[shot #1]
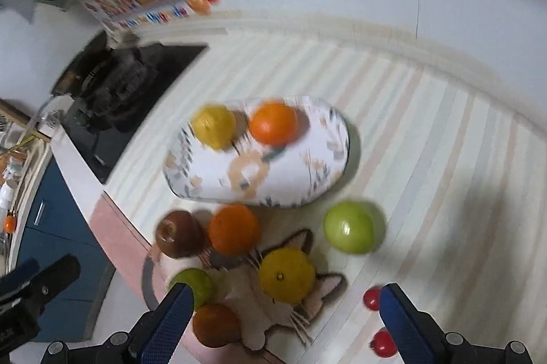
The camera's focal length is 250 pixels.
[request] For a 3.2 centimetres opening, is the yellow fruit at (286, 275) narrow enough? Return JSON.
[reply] {"estimate": false}
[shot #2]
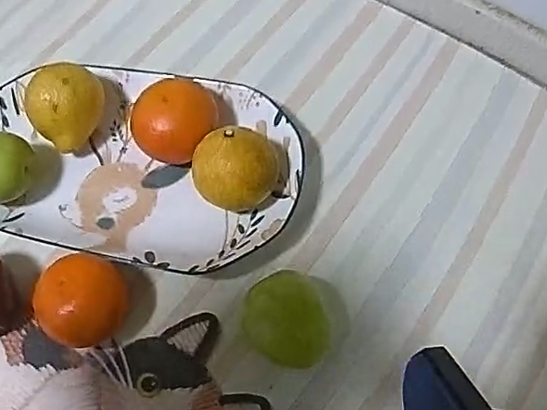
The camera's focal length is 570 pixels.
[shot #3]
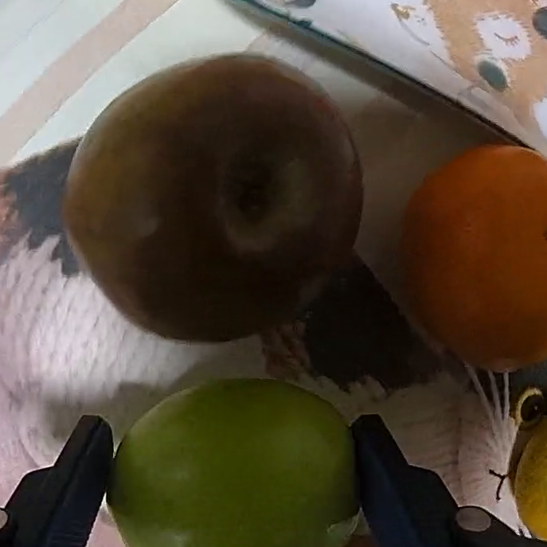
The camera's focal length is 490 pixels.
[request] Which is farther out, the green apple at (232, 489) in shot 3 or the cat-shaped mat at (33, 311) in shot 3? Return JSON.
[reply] {"estimate": "cat-shaped mat"}
